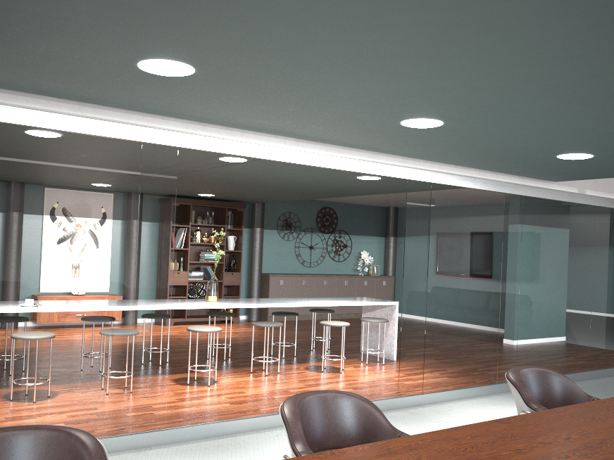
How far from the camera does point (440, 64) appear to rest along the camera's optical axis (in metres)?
2.54

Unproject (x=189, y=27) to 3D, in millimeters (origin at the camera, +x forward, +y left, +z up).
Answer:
(2233, 417, 719)

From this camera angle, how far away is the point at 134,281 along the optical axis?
12.4 feet

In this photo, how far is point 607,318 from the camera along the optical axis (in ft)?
22.7

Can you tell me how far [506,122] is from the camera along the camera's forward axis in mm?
3565

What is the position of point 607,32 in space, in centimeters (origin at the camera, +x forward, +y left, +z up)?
(211, -100, 66)

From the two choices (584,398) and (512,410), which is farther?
(512,410)

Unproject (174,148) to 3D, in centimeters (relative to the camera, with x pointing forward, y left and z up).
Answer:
(396, 84, 51)

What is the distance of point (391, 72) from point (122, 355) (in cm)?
231

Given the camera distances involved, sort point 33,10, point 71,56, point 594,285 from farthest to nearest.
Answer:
point 594,285
point 71,56
point 33,10

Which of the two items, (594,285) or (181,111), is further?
(594,285)

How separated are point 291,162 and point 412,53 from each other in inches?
83.0

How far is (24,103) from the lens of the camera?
3347 mm

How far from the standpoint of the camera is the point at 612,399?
8.34ft

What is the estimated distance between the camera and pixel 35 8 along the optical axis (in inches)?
83.1

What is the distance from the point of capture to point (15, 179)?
340 centimetres

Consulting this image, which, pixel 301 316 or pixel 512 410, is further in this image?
pixel 301 316

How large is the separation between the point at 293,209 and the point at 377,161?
22.2 ft

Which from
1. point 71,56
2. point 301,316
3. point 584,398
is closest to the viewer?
point 71,56

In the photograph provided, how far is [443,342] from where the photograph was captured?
5.39 m

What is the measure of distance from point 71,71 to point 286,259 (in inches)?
344

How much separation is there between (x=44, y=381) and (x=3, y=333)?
1.19ft

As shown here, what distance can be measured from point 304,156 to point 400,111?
1.23 metres
